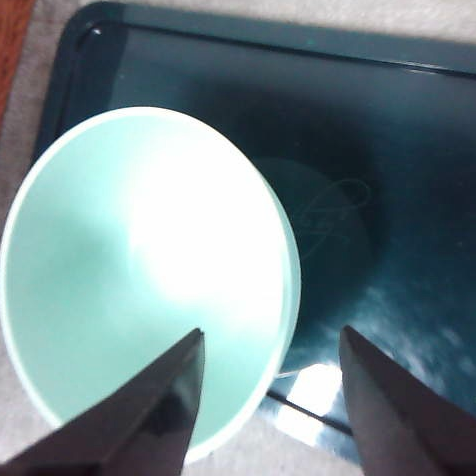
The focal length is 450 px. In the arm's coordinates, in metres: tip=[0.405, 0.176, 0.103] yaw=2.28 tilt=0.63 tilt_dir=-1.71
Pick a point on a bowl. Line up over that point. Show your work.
Bowl: at (133, 265)
Going straight down, the gripper lands at: (289, 338)
Gap right in the picture ≈ -0.093 m
Gap up in the picture ≈ 0.022 m
Picture right, in the arm's axes = (cos(yaw), sin(yaw)) = (cos(2.28), sin(2.28)) = (-0.651, 0.759)
Picture up, in the arm's axes = (-sin(yaw), cos(yaw)) = (-0.759, -0.651)
Move = gap right × picture right + gap up × picture up = -0.093 × (-0.651, 0.759) + 0.022 × (-0.759, -0.651) = (0.044, -0.085) m
New position = tip + move = (0.405, 0.176) + (0.044, -0.085) = (0.449, 0.091) m
Distance to move = √(0.044² + (-0.085)²) = 0.096 m
Lined up already (within 0.02 m)? 0.096 ≥ 0.02, so no
